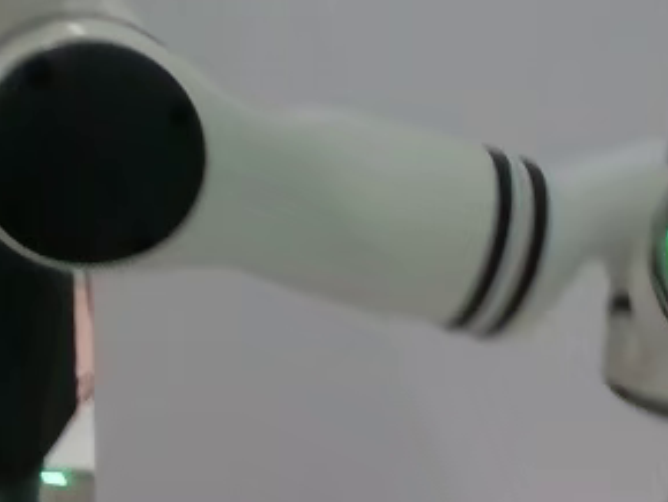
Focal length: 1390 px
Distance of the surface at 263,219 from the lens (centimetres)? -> 37.7 centimetres.
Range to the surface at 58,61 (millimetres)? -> 342 millimetres.
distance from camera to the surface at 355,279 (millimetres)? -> 398 millimetres.
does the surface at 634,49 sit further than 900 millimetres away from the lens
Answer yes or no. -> No.
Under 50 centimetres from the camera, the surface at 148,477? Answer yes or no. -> No.
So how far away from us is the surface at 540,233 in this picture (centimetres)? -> 40.3 centimetres.
